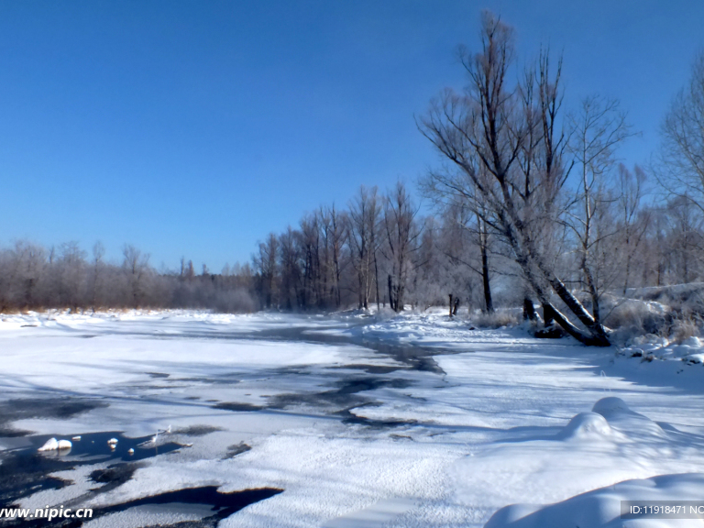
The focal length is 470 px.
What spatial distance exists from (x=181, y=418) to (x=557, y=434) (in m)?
4.61

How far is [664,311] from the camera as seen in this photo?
53.3ft

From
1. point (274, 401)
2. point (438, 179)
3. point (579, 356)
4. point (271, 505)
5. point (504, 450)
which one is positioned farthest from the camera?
point (438, 179)

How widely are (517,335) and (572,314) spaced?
232 centimetres

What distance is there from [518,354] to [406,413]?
8.37 metres

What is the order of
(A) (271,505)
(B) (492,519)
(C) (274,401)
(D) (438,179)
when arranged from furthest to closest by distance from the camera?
(D) (438,179) → (C) (274,401) → (A) (271,505) → (B) (492,519)

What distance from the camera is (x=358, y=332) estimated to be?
81.7ft

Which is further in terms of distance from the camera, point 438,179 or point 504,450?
point 438,179

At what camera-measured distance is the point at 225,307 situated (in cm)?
6156

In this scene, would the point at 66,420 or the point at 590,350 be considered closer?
the point at 66,420

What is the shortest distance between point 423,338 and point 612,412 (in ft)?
48.0

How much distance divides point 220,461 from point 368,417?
229 cm

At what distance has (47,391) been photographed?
825 centimetres

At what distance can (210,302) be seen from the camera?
65.5m

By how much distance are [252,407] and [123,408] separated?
71.9 inches

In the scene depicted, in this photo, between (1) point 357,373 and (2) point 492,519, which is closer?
(2) point 492,519

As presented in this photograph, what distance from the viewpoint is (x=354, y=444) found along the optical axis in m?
5.07

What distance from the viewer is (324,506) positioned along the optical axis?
3.50 metres

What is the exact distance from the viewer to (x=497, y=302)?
34.4 meters

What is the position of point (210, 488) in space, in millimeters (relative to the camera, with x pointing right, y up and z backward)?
(-1165, -1851, -3964)

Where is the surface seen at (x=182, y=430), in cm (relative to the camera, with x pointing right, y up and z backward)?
(-201, -198, -573)

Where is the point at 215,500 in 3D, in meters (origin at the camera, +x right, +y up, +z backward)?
(-1.05, -1.83, -3.73)

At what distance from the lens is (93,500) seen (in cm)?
377
